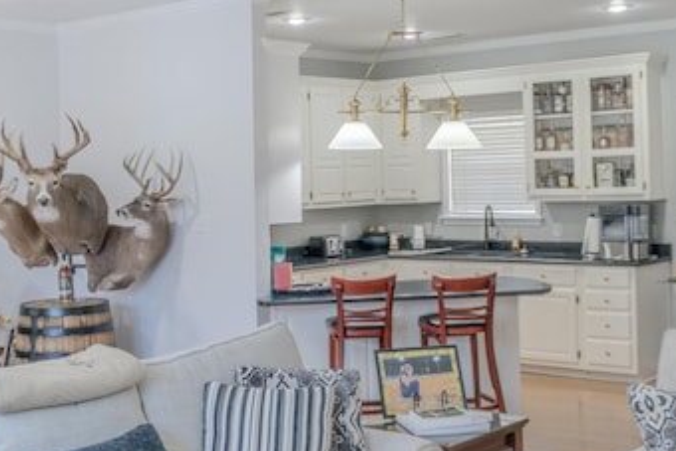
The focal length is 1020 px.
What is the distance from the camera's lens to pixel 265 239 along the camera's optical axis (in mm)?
5849

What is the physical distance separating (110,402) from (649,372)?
518 cm

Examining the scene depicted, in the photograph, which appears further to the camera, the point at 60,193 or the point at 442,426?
the point at 60,193

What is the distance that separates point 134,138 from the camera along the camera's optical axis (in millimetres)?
6343

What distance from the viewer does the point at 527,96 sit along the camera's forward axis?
312 inches

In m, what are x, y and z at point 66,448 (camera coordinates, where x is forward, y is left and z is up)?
(2.97, 0.79, -0.64)

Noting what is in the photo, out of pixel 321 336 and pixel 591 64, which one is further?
pixel 591 64

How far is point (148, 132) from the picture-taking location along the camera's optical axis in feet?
20.5

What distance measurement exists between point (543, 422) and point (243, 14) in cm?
302

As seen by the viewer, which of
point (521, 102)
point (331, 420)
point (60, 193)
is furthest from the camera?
point (521, 102)

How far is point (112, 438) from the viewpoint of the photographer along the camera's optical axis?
3.09m

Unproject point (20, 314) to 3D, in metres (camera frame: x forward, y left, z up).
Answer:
(5.68, 1.77, -0.50)

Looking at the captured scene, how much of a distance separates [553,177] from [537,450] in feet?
9.32

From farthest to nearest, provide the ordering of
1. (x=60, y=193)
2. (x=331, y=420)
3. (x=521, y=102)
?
(x=521, y=102) → (x=60, y=193) → (x=331, y=420)

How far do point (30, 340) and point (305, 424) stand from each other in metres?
2.70

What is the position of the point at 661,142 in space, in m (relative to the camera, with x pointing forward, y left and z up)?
(7.57, -2.35, 0.61)

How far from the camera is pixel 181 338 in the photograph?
20.2 ft

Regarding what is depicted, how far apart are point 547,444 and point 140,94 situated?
3165mm

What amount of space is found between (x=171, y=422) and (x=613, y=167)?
511 cm

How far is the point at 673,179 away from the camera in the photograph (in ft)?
24.9

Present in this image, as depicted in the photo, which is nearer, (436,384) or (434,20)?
(436,384)

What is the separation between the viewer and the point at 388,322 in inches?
217

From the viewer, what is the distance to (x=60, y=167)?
18.4 ft
